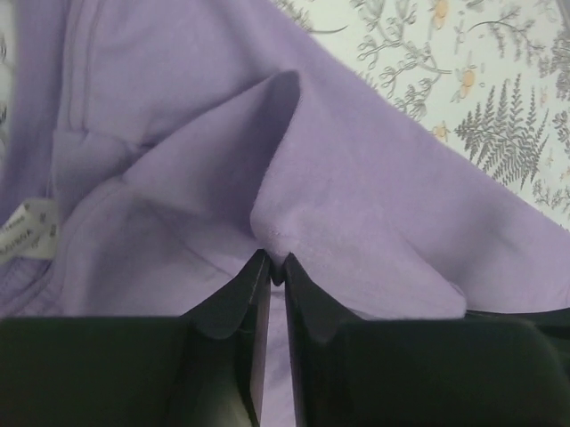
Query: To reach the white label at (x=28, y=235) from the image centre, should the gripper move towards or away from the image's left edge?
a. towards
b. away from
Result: a
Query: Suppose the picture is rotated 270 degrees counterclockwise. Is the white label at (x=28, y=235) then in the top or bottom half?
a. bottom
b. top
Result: b
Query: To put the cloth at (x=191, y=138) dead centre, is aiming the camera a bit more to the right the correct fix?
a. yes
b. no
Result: b
